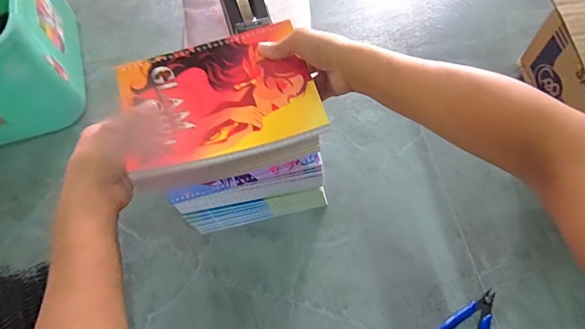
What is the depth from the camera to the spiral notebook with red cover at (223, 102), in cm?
39.3
